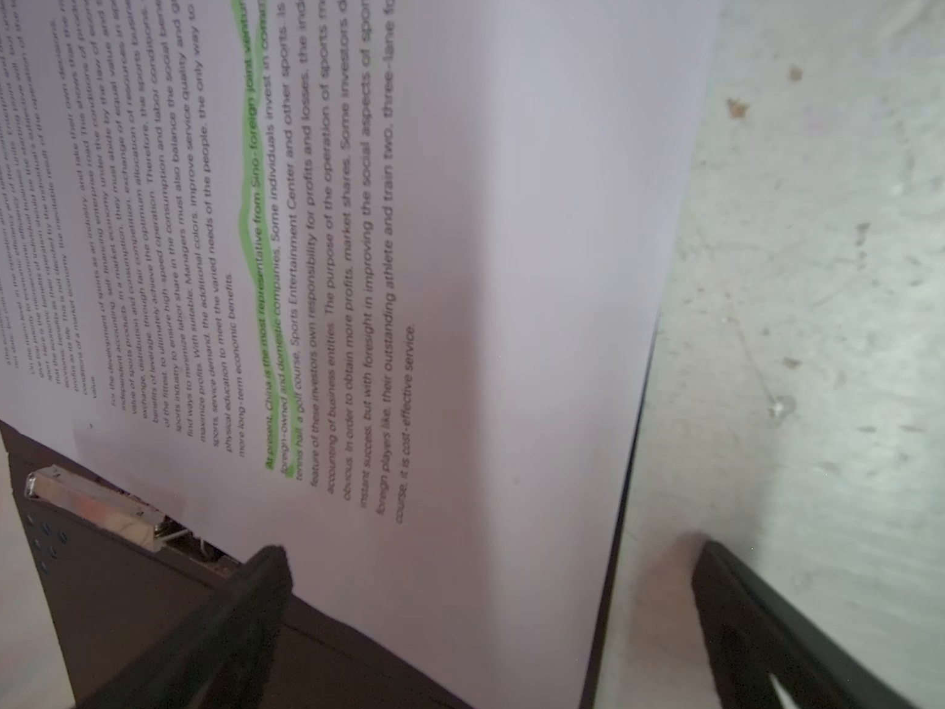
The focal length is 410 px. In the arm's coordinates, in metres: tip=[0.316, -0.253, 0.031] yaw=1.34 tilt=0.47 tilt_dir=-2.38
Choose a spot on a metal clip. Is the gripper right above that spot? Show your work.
Metal clip: at (93, 506)
Where the gripper would land: (508, 523)
Error right in the picture ≈ -0.191 m
Error up in the picture ≈ -0.036 m (measured in the arm's xy plane; from this camera angle, the point appears above the landing spot)
Picture right, in the arm's axes = (cos(yaw), sin(yaw)) = (cos(1.34), sin(1.34)) = (0.229, 0.973)
Picture up, in the arm's axes = (-sin(yaw), cos(yaw)) = (-0.973, 0.229)
Move = error right * picture right + error up * picture up = -0.191 * (0.229, 0.973) + (-0.036) * (-0.973, 0.229) = (-0.009, -0.194) m
Target = tip + move = (0.316, -0.253) + (-0.009, -0.194) = (0.307, -0.447) m
Length of the move = sqrt((-0.009)^2 + (-0.194)^2) = 0.194 m
Lined up (within 0.02 m)? 0.194 >= 0.02, so no
